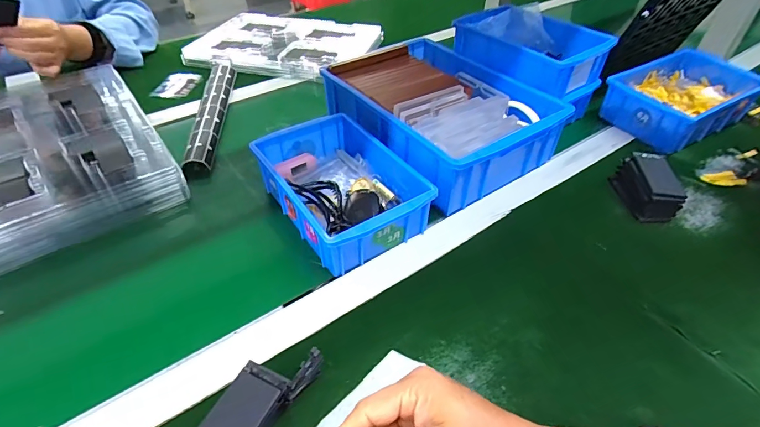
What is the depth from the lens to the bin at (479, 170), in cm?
58.0
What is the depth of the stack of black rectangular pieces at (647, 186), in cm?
51.3
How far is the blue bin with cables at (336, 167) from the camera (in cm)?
48.4
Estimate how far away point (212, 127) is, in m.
0.636
